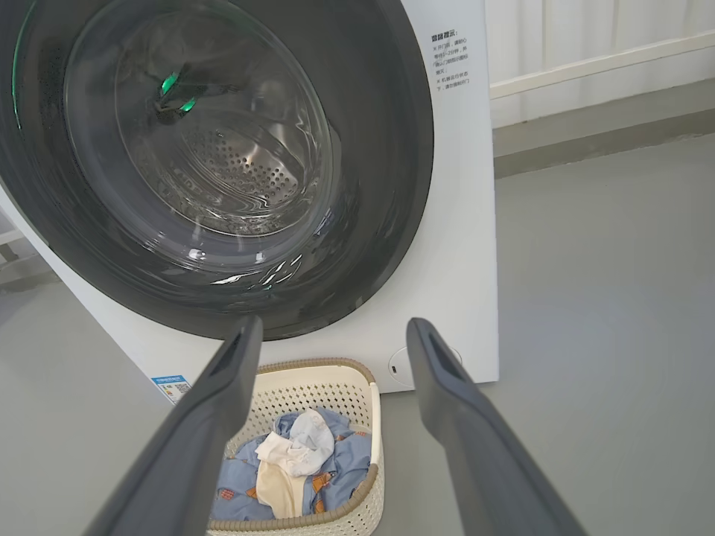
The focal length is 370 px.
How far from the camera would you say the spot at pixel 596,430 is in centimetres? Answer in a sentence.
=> Looking through the camera, the spot at pixel 596,430 is about 48.4 centimetres away.
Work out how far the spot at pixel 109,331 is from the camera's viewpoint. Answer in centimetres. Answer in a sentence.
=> Measured from the camera, the spot at pixel 109,331 is 51.3 centimetres away.
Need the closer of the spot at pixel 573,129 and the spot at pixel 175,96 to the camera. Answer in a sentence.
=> Weighing the spot at pixel 573,129 against the spot at pixel 175,96 for camera distance, the nearer is the spot at pixel 175,96.
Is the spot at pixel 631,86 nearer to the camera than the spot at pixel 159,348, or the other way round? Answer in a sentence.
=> Between the spot at pixel 159,348 and the spot at pixel 631,86, the one that comes first in depth is the spot at pixel 159,348.
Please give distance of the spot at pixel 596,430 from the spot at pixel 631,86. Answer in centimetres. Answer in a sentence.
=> The spot at pixel 596,430 and the spot at pixel 631,86 are 111.9 centimetres apart.
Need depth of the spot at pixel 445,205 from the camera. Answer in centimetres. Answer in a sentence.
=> The z-distance from the camera to the spot at pixel 445,205 is 38.6 centimetres.
